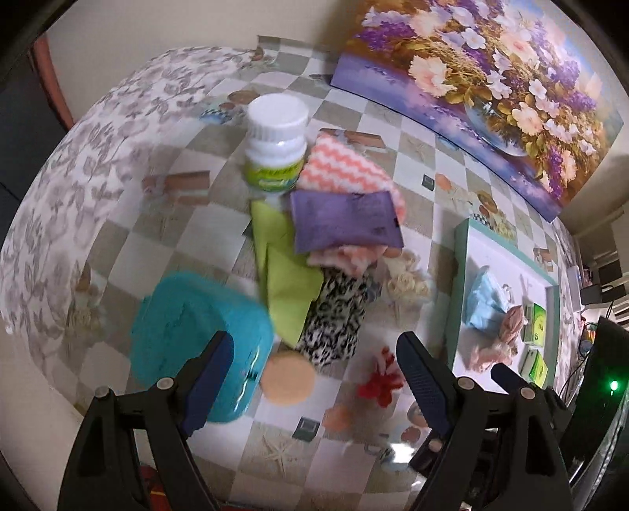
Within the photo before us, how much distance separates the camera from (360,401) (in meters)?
0.204

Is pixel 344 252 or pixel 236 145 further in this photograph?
pixel 236 145

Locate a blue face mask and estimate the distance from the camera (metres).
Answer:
(485, 301), 0.231 metres

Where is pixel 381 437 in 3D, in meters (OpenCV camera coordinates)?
(0.068, 0.169, 0.195)

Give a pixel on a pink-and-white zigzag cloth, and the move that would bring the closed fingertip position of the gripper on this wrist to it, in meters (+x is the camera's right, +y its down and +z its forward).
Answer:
(346, 168), offset (0.033, -0.135, 0.092)

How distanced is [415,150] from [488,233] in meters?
0.163

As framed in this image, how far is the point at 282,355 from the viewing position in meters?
0.196

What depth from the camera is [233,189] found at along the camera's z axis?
24.2cm

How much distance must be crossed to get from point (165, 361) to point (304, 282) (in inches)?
4.95

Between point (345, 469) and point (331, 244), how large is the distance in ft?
0.736

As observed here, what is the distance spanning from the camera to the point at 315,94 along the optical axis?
31.5 centimetres

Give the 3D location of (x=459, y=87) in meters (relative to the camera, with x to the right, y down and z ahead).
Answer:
(0.241, -0.303, 0.256)

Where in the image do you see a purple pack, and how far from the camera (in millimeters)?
(346,219), 215 millimeters

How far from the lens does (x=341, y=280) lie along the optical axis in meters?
0.196

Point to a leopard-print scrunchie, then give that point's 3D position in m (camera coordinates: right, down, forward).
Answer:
(333, 318), at (0.016, 0.039, 0.191)

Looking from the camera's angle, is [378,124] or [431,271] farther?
[378,124]

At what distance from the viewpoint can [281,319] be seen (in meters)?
0.182

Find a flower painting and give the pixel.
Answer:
[491,79]

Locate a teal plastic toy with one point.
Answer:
[196,342]

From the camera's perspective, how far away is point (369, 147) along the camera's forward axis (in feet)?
0.969

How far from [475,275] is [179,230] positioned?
356 millimetres

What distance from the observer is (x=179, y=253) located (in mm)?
212

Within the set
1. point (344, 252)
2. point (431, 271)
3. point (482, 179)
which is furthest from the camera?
point (482, 179)
